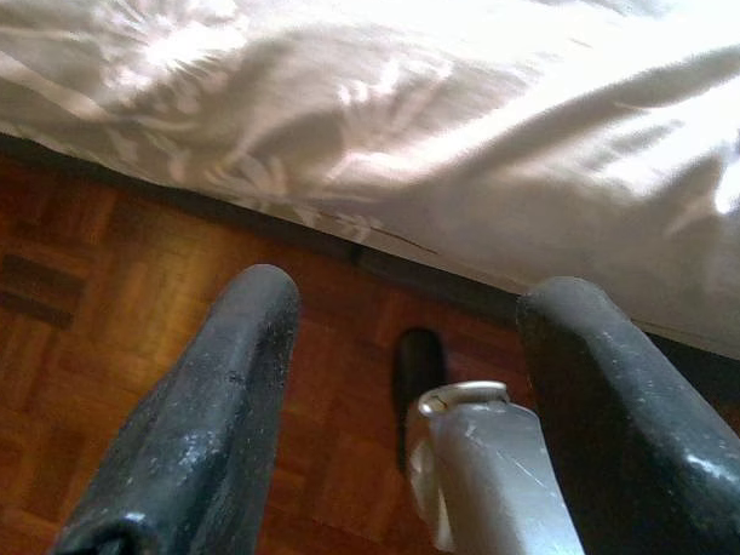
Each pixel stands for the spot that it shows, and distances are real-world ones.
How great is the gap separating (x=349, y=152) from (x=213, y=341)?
0.202m

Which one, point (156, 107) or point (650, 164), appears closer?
point (650, 164)

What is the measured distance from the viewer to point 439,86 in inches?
9.35

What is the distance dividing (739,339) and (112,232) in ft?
2.417

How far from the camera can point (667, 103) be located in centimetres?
22.6

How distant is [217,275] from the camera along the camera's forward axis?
27.51 inches

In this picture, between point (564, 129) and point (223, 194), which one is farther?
point (223, 194)

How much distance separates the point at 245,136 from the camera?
0.266m

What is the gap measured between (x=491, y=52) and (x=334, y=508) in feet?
2.073

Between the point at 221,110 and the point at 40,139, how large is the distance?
158mm

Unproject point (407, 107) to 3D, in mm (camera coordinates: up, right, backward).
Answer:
(85, 18, -242)

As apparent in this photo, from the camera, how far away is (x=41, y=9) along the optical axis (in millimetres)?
254

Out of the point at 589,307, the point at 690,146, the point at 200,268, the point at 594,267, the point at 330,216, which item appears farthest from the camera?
the point at 200,268

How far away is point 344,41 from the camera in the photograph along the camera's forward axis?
239 mm

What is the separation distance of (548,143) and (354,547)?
0.637m

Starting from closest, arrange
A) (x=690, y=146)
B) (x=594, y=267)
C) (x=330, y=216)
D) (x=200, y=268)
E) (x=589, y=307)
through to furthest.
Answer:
(x=589, y=307) < (x=690, y=146) < (x=594, y=267) < (x=330, y=216) < (x=200, y=268)

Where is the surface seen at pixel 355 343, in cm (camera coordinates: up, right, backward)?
(-9.2, -2.1, -68.6)

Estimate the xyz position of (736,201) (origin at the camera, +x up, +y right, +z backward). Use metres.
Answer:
(0.035, 0.171, -0.224)

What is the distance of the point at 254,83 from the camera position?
0.249 meters

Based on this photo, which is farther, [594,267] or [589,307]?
[594,267]

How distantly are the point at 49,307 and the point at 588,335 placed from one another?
2.653ft

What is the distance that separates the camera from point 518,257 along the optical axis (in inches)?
11.00

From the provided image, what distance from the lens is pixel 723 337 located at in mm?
278
